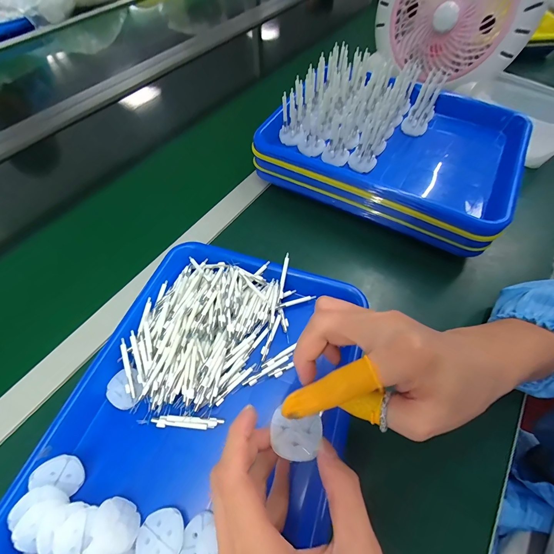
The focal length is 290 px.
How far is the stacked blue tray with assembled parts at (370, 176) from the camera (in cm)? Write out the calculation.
Endpoints: (264, 121), (512, 219)
Actual span ≈ 36.8 cm
Apparent span = √((512 − 264)² + (219 − 121)²) = 267 px
Depth = focal length × actual span / apparent span = 290 × 36.8 / 267 = 40.0 cm
